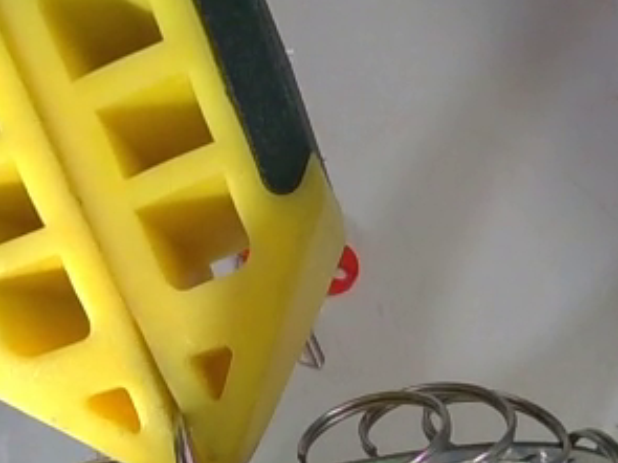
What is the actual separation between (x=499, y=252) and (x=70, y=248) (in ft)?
0.724

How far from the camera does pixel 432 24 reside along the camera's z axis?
0.358 meters

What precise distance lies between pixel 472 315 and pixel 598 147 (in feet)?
0.287

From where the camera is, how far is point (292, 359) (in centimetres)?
9.9

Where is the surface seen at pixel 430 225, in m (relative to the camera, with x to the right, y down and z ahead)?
(0.043, -0.002, 0.298)

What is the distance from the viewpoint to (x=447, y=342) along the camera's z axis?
271 millimetres

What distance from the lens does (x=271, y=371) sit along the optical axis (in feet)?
0.312

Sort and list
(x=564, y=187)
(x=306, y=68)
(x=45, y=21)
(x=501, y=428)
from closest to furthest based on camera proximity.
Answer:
(x=45, y=21) → (x=501, y=428) → (x=564, y=187) → (x=306, y=68)

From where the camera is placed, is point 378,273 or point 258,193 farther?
point 378,273

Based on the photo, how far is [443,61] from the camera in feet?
1.131

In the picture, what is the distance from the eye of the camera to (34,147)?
0.288 ft

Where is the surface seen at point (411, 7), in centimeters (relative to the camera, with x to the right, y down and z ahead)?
(4.3, -9.5, 36.4)

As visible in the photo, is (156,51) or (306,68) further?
(306,68)

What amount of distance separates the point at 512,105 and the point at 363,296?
0.339 feet

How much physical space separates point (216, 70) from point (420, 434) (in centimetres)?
19.0

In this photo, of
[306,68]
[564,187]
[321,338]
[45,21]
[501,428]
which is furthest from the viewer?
[306,68]

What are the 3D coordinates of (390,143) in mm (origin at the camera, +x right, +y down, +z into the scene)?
(31, -33, 321)

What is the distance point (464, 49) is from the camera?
1.141 feet

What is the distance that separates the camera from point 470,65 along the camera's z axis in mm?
342

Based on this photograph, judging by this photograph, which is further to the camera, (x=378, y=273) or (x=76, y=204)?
(x=378, y=273)

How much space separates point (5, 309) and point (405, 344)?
0.630ft

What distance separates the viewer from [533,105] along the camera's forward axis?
328 mm
